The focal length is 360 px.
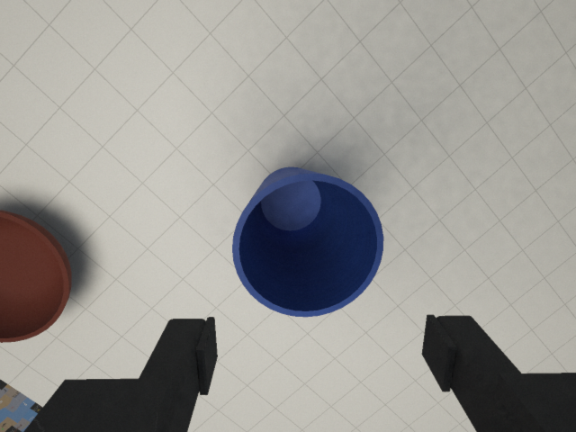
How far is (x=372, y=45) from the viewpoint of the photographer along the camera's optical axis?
226 millimetres

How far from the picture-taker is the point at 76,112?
223mm

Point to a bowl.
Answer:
(30, 278)

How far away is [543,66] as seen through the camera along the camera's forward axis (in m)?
0.238

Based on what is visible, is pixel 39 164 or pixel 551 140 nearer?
pixel 39 164

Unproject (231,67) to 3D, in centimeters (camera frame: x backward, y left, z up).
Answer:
(-22.3, 3.5, 9.2)

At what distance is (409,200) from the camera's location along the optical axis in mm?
256

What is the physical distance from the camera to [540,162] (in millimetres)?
256

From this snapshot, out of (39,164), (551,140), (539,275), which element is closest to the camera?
(39,164)

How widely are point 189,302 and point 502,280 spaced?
0.240 metres

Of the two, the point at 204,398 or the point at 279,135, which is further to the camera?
the point at 204,398

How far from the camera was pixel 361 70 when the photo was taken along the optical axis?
0.754 feet

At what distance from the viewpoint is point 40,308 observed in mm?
243

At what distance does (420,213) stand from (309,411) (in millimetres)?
186

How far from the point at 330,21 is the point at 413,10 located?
0.172ft

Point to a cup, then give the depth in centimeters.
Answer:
(307, 243), 22.8 centimeters

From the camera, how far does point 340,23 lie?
0.727 ft

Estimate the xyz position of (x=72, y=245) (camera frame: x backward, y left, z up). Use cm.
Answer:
(-24.5, 14.7, -2.0)

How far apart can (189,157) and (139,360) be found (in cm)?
16.0
